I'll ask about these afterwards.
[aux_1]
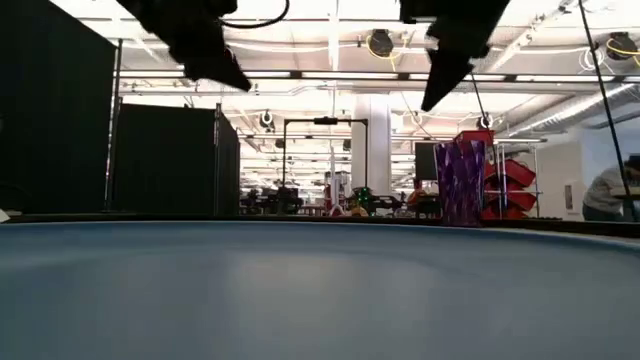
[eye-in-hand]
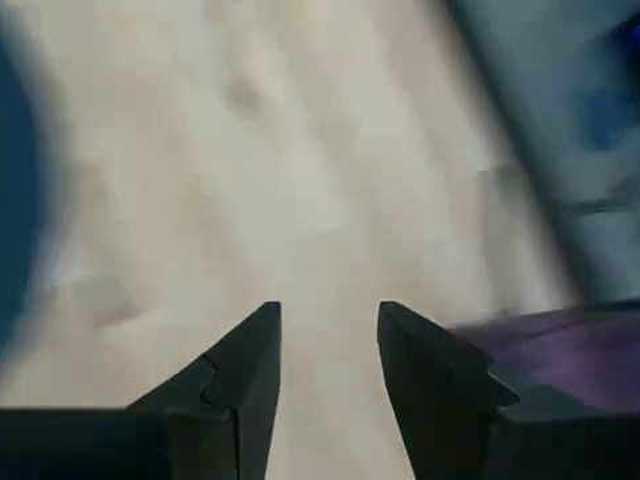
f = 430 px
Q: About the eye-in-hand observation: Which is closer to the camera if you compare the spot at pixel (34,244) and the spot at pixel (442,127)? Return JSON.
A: {"result": "spot at pixel (34,244)"}
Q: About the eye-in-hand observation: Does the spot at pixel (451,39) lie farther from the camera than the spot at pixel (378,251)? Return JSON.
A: {"result": true}
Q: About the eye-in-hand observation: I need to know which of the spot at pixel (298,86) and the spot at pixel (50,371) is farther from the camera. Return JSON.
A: {"result": "spot at pixel (298,86)"}
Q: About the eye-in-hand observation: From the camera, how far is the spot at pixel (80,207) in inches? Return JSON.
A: {"result_in": 9.5}
